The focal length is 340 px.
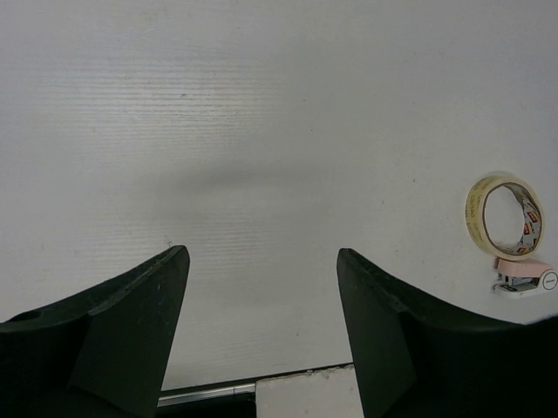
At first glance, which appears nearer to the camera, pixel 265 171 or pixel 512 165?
pixel 265 171

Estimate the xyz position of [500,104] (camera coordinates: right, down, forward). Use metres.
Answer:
(0.229, -0.112, 0.343)

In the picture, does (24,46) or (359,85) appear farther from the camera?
(359,85)

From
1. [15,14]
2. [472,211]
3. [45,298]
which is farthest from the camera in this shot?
[472,211]

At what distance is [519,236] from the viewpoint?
381mm

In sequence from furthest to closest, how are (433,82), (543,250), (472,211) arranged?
1. (543,250)
2. (472,211)
3. (433,82)

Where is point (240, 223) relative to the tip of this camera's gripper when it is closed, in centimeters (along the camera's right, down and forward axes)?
(-2.6, -0.9, 15.4)

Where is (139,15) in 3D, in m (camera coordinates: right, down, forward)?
(-0.103, -0.152, 0.256)

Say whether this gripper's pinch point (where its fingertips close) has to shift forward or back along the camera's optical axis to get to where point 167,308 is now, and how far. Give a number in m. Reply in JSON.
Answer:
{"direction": "back", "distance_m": 0.027}

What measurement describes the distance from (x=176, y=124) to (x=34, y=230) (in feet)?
0.46

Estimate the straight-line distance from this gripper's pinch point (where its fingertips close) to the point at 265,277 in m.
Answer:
0.17

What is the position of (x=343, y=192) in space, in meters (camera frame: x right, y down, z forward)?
(0.064, -0.020, 0.321)

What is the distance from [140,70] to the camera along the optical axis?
263 mm

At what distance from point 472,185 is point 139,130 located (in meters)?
0.33

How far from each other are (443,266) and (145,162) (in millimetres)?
315

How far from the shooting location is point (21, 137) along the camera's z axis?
0.831 ft

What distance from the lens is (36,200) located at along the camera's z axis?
26.3 centimetres

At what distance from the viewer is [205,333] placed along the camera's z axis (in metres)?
0.32

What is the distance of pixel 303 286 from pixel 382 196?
0.379ft

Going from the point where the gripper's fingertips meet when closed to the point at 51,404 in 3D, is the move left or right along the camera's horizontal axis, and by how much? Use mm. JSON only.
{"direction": "left", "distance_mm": 37}

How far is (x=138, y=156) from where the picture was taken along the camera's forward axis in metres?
0.27

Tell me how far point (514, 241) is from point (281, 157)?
289mm

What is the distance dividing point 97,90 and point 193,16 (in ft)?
0.31

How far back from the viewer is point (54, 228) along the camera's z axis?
270 millimetres

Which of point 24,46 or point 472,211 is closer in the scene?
point 24,46

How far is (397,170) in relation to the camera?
0.33 m

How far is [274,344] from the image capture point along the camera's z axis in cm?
33.4
